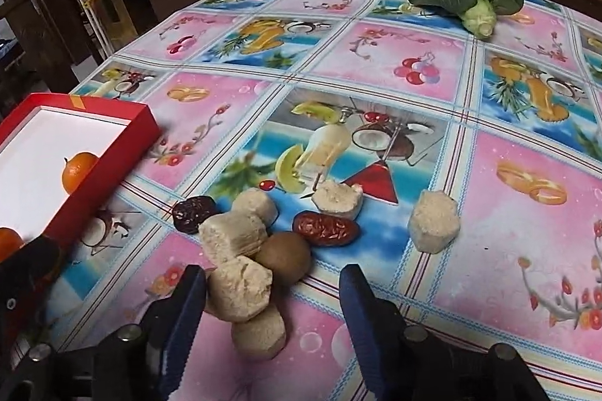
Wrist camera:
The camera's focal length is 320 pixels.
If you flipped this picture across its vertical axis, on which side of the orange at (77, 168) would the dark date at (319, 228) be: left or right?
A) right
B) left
B)
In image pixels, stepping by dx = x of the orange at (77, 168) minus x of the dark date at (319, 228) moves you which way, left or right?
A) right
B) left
B)
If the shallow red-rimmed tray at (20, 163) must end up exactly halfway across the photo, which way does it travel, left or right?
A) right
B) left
A)
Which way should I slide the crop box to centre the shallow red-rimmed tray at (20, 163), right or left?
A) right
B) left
B)
